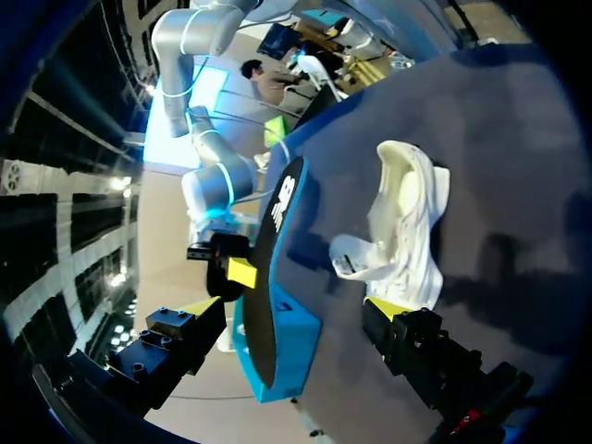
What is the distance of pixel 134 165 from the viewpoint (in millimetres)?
4435

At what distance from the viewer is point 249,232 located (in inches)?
70.40

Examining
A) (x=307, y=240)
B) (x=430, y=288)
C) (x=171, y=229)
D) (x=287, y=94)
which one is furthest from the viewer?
(x=171, y=229)

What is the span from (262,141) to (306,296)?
2.016 meters

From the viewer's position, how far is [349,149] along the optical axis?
464 millimetres

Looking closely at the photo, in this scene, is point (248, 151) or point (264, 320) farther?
point (248, 151)

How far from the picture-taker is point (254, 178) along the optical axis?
43.6cm

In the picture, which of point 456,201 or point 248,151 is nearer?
point 456,201

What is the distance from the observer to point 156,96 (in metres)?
1.138

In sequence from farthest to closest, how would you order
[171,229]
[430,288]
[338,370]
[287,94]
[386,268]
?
[171,229], [287,94], [338,370], [430,288], [386,268]

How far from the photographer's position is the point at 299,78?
5.224 ft

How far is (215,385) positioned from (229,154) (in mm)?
2200

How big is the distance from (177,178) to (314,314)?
2165 millimetres

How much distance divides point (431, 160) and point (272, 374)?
1.251ft

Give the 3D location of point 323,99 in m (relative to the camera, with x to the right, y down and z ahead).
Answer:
(0.164, -0.722, 0.934)

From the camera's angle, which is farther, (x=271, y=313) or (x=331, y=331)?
(x=331, y=331)

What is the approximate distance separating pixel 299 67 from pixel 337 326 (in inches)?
89.31

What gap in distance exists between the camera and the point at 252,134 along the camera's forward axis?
2036 millimetres

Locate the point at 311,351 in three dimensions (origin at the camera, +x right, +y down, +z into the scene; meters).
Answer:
(0.045, 0.332, 0.446)

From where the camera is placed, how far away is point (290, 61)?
1865 mm

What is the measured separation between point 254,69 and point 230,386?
10.885ft

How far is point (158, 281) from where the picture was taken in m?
2.168

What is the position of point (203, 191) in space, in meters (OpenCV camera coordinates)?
(-0.190, -0.073, 0.376)
